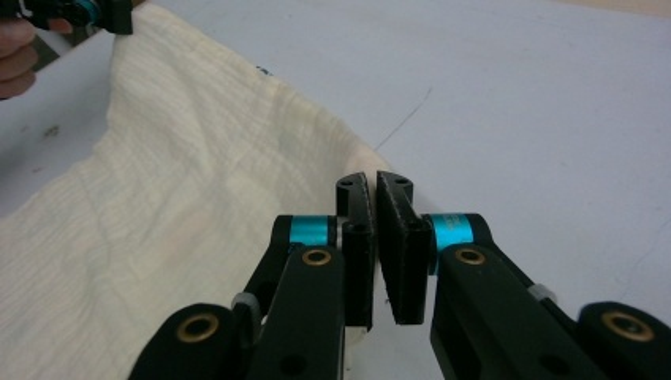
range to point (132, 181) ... 0.26 m
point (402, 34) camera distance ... 0.26 m
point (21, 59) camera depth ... 0.26 m
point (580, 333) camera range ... 0.05 m
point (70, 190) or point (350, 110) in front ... Point (350, 110)
